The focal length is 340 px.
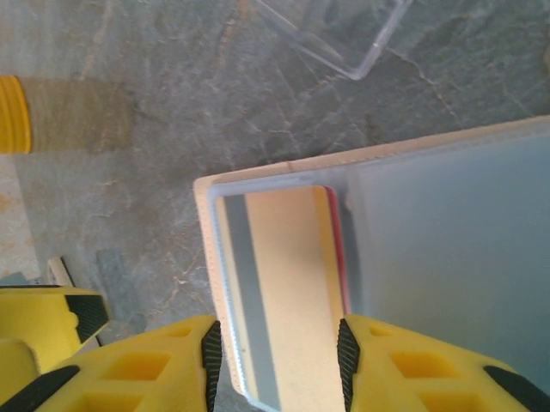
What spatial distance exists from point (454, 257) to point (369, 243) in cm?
2.2

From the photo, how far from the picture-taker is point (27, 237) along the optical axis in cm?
53.3

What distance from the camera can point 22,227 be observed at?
1.743 feet

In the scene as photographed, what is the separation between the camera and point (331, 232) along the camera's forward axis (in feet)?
0.327

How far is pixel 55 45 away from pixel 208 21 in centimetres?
21.2

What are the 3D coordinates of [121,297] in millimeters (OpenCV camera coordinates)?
(-126, 76, 268)

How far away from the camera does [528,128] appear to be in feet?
0.228

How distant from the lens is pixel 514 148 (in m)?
0.067

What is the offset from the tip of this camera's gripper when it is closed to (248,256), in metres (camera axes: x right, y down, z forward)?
(-0.012, -0.015, 0.036)

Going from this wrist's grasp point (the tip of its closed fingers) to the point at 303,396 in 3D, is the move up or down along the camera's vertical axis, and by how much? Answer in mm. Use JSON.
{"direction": "down", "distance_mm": 35}

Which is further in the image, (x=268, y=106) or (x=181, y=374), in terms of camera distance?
(x=268, y=106)

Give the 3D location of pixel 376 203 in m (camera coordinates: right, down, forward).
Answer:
(0.026, 0.000, 0.089)

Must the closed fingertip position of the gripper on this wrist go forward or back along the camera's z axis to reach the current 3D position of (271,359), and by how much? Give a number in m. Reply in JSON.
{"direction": "forward", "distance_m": 0.037}

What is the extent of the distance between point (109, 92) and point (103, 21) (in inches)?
1.60

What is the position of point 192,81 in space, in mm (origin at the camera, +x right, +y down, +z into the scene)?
(-38, -54, 149)

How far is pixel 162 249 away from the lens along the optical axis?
0.200 m

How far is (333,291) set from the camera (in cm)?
10.3

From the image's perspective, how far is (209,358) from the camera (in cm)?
8.1

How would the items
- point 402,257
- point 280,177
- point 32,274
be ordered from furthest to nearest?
point 32,274
point 280,177
point 402,257

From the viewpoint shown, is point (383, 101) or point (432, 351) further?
point (383, 101)

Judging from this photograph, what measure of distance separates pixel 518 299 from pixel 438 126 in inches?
1.67

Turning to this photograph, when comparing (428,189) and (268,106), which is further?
(268,106)

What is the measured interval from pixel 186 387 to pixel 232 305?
80 mm

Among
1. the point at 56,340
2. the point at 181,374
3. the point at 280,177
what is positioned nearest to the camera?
the point at 181,374

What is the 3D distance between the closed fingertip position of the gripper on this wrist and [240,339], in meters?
0.058

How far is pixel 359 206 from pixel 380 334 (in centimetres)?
3.3

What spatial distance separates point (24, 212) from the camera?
538 millimetres
